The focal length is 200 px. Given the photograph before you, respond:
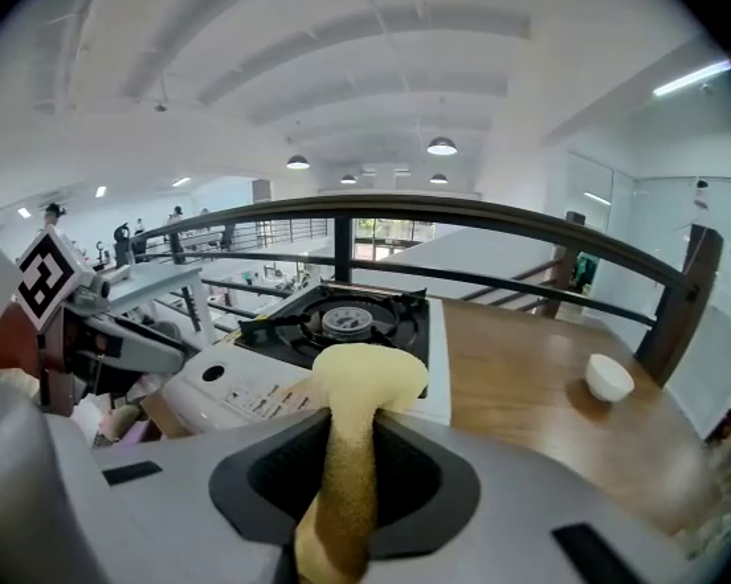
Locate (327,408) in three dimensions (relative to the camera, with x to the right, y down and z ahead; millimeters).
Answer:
(-20, 63, 95)

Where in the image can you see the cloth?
[366, 375]

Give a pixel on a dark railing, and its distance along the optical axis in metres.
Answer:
[457, 211], 0.555 metres

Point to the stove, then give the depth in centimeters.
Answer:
(246, 389), 13.9 centimeters

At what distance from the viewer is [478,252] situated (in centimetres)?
201.2

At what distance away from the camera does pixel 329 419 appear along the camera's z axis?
0.296 ft

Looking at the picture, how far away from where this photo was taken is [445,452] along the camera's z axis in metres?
0.058

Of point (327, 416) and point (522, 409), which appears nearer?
point (327, 416)

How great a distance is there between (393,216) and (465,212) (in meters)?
0.220

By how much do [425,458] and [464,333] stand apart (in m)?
0.393

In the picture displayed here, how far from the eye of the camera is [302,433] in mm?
70

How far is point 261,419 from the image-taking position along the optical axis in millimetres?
116

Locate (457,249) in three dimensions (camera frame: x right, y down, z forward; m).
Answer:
(0.997, -0.466, 2.067)

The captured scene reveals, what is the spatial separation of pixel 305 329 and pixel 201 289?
1.048 meters

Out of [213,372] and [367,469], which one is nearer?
[367,469]

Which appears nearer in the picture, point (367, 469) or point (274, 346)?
point (367, 469)

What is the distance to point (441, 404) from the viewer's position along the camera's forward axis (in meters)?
0.139

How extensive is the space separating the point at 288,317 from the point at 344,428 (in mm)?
187

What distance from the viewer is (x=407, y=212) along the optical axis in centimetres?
60.6

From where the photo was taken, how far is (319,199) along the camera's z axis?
67.1cm
